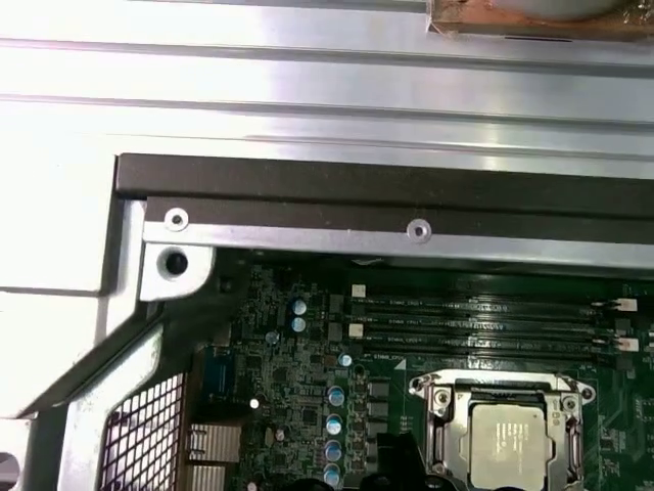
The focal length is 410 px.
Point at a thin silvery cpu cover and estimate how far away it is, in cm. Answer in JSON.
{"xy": [501, 387], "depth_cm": 21.8}
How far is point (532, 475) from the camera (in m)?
0.209
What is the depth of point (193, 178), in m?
0.083
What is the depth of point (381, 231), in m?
0.082
